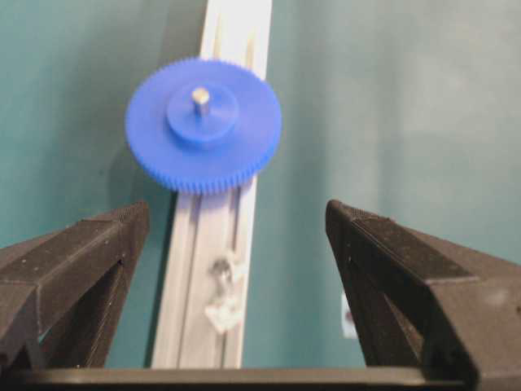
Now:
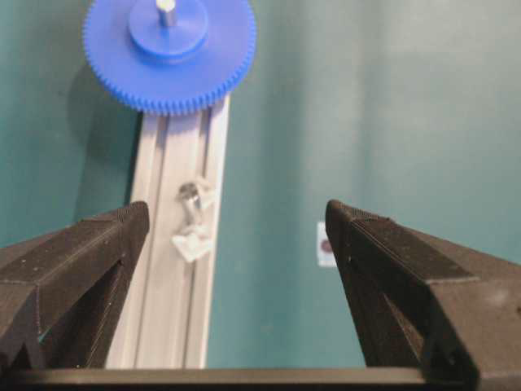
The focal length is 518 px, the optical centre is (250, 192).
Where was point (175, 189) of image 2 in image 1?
[207, 264]
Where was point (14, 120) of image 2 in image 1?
[58, 199]
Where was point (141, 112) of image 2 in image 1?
[176, 191]
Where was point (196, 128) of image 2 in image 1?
[227, 206]
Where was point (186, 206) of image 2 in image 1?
[218, 279]
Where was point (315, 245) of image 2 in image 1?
[340, 317]
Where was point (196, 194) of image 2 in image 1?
[227, 269]
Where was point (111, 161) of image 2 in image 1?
[147, 236]
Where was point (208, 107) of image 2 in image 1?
[238, 186]
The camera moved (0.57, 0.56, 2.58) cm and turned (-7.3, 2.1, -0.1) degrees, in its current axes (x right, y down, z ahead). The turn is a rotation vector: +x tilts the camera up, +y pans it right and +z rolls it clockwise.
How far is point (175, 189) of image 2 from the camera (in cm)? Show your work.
Match in image 1: (207, 264)
Lens distortion: small
Without the rotation = (207, 264) rotated by (7.3, -2.1, 0.1) degrees = (188, 198)
Parallax in x = 188 - 175 = 13 px
Pixels from centre = 188 - 250 = -62 px
Depth = (focal length * move right - pixels from centre * move ahead) / parallax = (518 * 0.57 - (-62) * 2.58) / 13 = (295.26 - (-159.96)) / 13 = 455.22 / 13 = 35.0 cm
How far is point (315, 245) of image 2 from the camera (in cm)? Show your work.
Match in image 1: (340, 317)
Lens distortion: small
Without the rotation = (340, 317) rotated by (7.3, -2.1, 0.1) degrees = (319, 249)
Parallax in x = 319 - 315 = 4 px, too small to triangulate
Estimated depth ~ 36.7 cm
